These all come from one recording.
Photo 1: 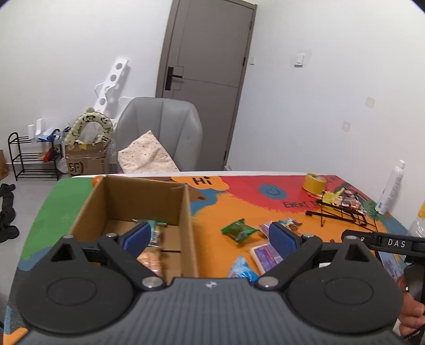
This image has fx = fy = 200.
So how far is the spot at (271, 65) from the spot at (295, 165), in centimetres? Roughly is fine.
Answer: 91
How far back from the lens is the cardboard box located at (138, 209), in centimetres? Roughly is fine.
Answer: 36
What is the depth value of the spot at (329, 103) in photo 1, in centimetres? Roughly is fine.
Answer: 96
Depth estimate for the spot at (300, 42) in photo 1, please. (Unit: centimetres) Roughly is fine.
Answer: 109
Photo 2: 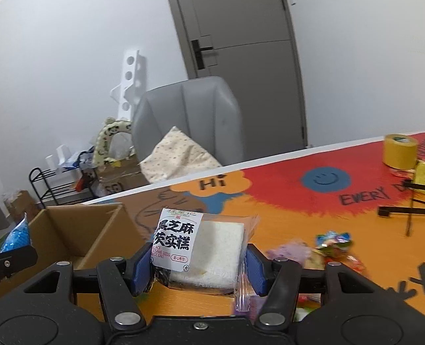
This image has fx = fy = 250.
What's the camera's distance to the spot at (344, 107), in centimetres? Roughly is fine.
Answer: 128
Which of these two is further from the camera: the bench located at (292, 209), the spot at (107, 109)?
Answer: spot at (107, 109)
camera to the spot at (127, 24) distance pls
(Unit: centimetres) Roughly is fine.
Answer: 156
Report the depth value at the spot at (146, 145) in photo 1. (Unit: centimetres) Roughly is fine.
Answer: 101
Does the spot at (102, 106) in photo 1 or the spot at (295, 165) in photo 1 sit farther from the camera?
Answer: spot at (102, 106) in photo 1
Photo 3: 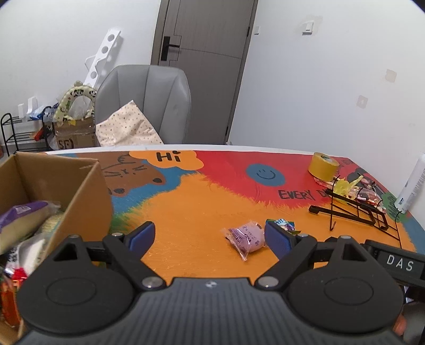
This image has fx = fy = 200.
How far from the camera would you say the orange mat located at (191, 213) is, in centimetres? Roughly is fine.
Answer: 30
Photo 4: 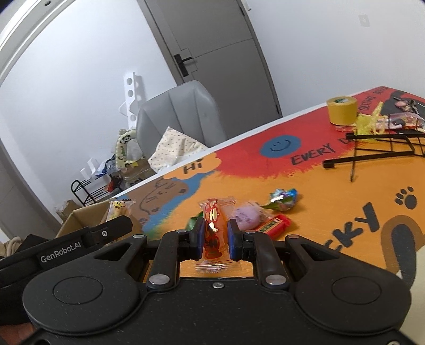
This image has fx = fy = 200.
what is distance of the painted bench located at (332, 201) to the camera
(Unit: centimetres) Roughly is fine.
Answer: 26
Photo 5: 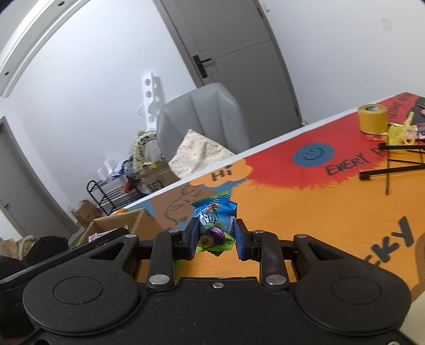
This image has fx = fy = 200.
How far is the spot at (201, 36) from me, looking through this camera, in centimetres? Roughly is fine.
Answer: 148
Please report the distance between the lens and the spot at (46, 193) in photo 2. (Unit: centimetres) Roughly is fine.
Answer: 204
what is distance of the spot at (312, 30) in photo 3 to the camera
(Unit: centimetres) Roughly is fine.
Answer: 83
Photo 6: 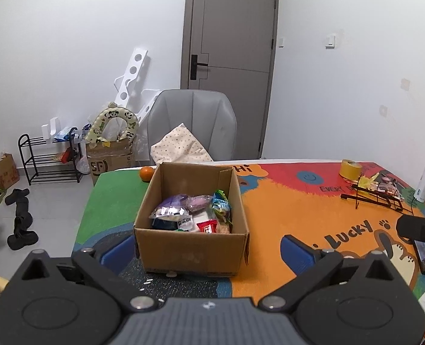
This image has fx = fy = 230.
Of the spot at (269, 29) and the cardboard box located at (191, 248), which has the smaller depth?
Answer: cardboard box located at (191, 248)
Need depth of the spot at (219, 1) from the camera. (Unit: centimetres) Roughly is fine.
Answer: 161
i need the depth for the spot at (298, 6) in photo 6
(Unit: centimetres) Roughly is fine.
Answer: 140
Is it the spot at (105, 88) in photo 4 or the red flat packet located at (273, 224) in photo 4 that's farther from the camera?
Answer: spot at (105, 88) in photo 4
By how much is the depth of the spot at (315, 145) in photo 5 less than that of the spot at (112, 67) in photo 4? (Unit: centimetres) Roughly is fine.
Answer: 108
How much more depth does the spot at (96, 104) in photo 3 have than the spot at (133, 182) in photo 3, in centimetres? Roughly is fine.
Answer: 43
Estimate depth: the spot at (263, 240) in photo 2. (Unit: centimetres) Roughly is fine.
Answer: 32
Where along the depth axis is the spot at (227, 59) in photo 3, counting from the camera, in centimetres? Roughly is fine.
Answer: 164
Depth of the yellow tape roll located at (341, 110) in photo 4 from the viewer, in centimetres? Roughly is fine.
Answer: 37
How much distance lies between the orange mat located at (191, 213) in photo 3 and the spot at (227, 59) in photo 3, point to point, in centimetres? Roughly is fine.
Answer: 179
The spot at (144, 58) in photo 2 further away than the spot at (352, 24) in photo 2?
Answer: Yes
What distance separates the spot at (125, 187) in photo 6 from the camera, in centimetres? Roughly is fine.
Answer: 56
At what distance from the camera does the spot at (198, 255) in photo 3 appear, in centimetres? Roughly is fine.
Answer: 24
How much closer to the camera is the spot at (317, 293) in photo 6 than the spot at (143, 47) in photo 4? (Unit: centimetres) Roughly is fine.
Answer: 141
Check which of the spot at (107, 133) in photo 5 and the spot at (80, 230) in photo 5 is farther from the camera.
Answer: spot at (80, 230) in photo 5
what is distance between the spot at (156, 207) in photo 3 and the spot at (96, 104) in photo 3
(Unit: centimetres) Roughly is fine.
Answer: 75
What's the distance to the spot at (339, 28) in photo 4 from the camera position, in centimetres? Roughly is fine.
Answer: 58
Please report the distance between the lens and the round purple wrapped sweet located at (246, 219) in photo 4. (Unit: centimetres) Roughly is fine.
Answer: 26
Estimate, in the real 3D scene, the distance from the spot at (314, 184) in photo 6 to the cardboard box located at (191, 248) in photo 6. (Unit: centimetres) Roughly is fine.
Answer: 49
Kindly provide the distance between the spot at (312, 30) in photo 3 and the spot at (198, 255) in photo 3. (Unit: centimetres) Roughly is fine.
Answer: 132
